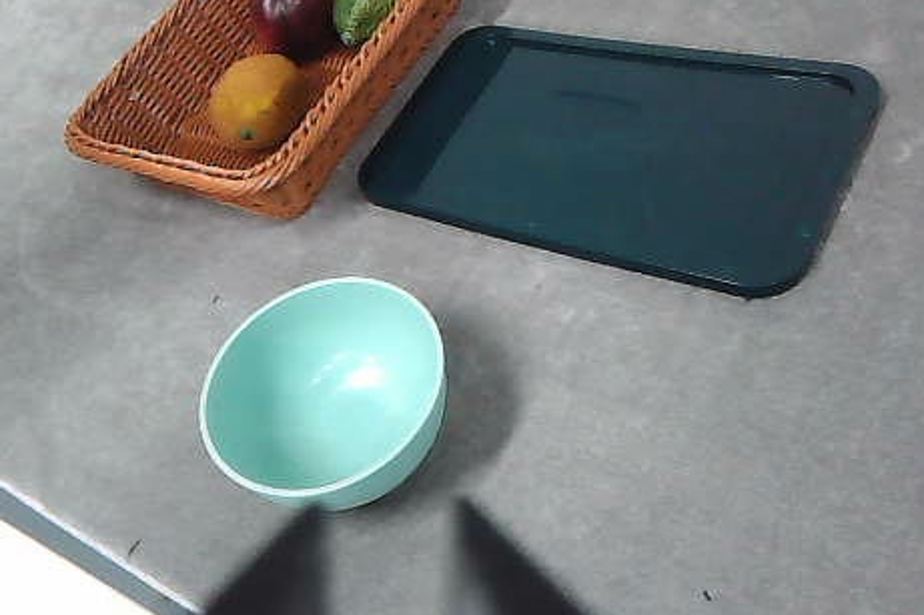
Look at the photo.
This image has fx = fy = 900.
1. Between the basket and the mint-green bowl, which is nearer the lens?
The mint-green bowl
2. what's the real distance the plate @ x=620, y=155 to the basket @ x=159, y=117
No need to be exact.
Approx. 32 centimetres
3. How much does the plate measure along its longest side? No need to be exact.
Approx. 27 centimetres
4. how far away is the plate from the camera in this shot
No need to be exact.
Approx. 51 centimetres
